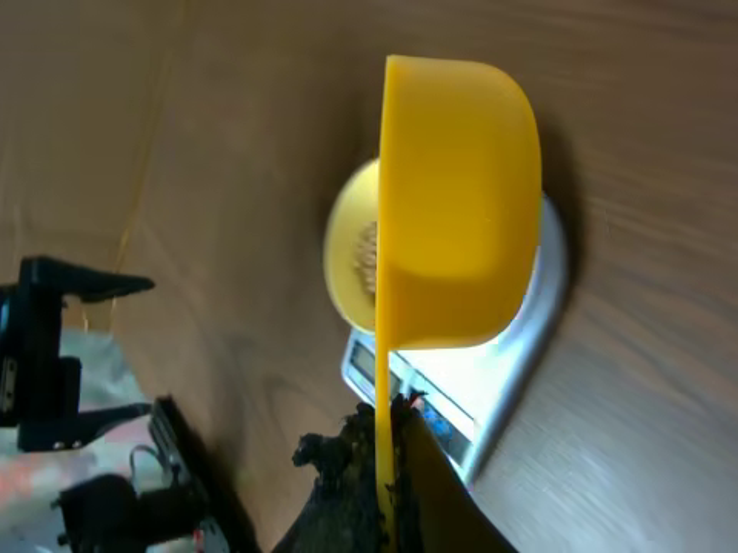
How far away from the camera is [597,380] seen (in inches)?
11.90

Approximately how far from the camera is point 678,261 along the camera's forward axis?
0.275 m

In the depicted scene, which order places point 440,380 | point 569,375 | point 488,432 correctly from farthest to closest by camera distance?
1. point 440,380
2. point 488,432
3. point 569,375

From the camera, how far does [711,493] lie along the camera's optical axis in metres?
0.256

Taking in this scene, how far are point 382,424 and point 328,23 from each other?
54.9cm

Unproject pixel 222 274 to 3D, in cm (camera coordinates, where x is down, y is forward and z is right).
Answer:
(-0.3, 67.6, -19.8)

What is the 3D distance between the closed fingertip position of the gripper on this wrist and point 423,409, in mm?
291

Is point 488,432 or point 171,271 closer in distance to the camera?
point 488,432

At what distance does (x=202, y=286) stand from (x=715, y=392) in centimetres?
62.5

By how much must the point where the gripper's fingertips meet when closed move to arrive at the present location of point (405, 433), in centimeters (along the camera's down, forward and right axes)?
(-0.8, -1.3, 0.6)

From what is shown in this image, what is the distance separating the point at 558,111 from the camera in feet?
1.099

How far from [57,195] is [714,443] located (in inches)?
39.42

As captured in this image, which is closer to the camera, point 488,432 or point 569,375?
point 569,375

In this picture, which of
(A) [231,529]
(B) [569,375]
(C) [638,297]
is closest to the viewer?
(C) [638,297]

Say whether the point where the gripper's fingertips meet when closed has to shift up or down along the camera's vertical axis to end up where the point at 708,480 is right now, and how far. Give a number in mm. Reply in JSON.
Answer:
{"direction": "down", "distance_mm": 72}

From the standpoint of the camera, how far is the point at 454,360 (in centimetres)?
35.2

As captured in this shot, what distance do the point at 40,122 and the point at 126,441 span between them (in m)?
0.737

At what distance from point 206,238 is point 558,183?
1.732ft

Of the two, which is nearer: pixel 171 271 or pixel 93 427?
pixel 93 427

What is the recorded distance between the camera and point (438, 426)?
0.363m

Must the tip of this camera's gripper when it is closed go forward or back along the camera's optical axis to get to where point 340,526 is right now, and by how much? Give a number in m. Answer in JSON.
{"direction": "back", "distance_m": 0.032}

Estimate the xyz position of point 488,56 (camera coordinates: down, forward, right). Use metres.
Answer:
(-0.169, 0.380, 0.092)

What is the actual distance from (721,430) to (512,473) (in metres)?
0.131

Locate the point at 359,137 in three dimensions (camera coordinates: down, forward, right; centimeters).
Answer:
(-13.5, 48.4, -0.9)

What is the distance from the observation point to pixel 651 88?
29.3 cm

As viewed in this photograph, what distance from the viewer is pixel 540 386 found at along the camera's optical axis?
0.329 m

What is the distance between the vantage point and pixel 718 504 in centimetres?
25.3
